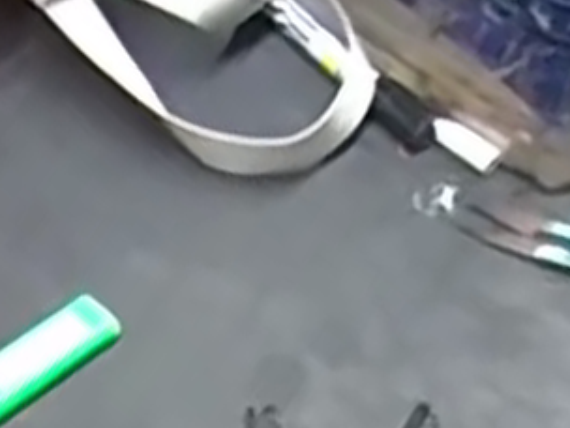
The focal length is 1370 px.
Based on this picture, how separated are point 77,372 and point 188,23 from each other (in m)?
0.206

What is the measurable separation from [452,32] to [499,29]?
0.091ft

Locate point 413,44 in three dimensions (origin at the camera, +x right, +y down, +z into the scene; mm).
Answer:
(58, -77, 626)

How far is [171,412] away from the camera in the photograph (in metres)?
0.521

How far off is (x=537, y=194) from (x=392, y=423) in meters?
0.140

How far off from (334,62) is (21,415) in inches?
9.32

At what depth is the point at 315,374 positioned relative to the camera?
0.534 m

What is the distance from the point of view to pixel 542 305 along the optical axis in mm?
565

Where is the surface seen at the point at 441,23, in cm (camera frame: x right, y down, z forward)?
(6.9, -8.5, 61.0)

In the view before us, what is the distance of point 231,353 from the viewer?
54.4 cm

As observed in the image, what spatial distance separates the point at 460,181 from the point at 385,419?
0.136m

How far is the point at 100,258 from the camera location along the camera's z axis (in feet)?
1.873

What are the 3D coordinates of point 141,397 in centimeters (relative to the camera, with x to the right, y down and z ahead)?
(-5.5, 7.0, 52.7)

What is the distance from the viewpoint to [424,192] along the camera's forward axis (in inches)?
23.99

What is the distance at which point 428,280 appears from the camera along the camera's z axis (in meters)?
0.570

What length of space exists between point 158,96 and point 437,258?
0.486ft

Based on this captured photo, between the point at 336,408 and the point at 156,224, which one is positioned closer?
the point at 336,408

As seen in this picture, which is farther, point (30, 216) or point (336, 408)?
point (30, 216)

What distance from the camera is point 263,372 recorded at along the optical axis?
53.6cm

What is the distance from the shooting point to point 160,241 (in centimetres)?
58.1
